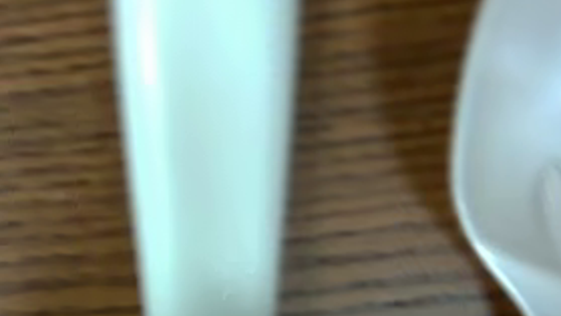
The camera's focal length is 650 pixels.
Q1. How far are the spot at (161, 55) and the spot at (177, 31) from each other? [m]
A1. 0.004m

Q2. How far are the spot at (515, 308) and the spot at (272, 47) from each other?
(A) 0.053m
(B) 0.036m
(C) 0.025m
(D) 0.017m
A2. A

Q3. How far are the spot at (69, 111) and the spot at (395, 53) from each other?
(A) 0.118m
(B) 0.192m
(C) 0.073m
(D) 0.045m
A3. D

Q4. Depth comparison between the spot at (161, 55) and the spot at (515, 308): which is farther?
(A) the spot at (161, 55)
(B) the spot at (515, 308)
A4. B

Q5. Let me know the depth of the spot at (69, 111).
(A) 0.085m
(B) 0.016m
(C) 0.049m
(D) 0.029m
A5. A

